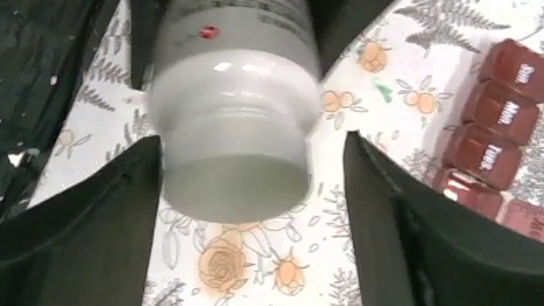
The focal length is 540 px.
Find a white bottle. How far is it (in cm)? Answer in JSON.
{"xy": [235, 86], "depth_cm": 13.5}
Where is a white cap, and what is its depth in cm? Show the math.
Pixel: (235, 165)
Opposite edges: (164, 169), (307, 164)
Apparent size = √((307 - 164)² + (169 - 164)²) = 143 px
Actual size ≈ 3.5 cm
Distance from the camera = focal length · actual size / apparent size = 540 · 3.5 / 143 = 13.2 cm
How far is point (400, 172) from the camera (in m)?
0.115
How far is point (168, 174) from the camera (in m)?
0.132
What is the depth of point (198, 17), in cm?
14.5
